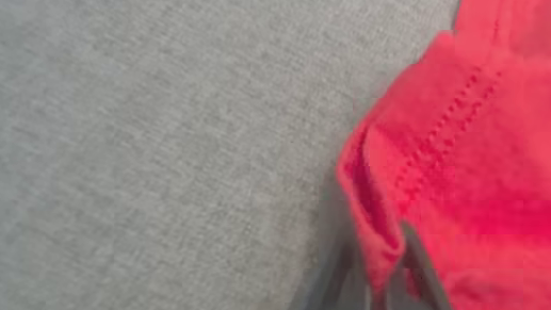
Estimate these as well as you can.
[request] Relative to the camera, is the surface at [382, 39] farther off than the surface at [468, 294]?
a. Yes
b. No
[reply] a.
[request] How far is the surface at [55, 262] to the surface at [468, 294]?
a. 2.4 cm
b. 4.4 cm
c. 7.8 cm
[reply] c.
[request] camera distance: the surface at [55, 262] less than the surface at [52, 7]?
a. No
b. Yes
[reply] b.
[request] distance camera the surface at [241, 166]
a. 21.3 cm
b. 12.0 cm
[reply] b.
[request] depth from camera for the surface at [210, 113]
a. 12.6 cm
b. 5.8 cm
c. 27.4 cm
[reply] a.
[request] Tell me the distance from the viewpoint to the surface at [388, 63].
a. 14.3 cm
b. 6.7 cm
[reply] a.
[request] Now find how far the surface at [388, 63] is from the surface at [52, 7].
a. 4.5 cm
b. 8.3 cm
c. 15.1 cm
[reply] b.
